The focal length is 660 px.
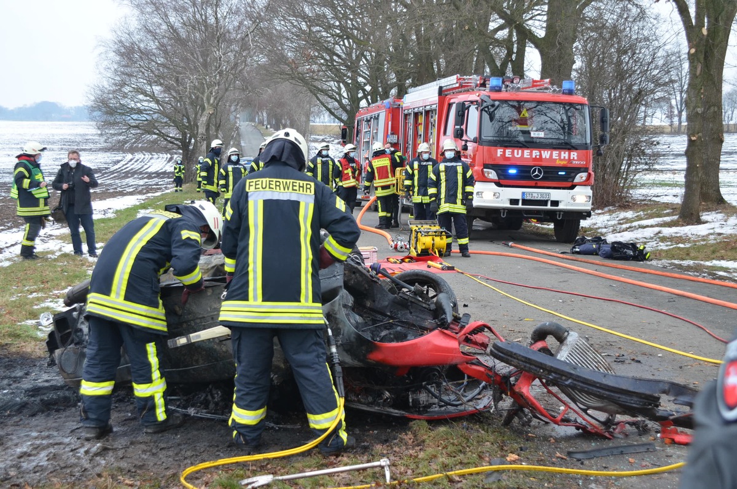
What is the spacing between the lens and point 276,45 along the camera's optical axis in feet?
84.8

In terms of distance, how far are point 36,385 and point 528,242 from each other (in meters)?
9.77

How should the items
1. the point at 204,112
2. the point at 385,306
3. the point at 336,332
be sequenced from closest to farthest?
the point at 336,332 → the point at 385,306 → the point at 204,112

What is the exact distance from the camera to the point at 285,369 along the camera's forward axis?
391 centimetres

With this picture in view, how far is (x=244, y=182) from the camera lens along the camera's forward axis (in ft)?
12.1

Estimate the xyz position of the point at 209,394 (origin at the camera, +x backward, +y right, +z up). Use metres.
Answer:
(-4.51, -1.09, -1.03)

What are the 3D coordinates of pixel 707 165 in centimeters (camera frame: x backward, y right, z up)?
(-1397, 721, 167)

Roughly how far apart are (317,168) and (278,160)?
9908 millimetres

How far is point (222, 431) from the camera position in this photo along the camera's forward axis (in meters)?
4.07

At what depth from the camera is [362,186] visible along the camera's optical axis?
20.8 meters

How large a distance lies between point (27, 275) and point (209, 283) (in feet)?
18.1

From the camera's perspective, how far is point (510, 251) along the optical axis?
11.4 metres

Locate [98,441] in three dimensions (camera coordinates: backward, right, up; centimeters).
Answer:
(-389, -160, -117)

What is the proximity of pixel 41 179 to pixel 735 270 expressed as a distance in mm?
10237

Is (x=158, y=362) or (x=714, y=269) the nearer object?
(x=158, y=362)

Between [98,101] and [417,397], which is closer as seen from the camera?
[417,397]

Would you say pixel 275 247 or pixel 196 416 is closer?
pixel 275 247

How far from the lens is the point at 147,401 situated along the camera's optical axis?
4.00 metres

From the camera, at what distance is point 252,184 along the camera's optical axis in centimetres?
365

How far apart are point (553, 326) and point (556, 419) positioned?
709mm

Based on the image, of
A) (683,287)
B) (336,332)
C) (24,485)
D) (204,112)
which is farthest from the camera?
(204,112)

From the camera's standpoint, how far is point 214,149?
51.1 ft

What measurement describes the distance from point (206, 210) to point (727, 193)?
1894cm
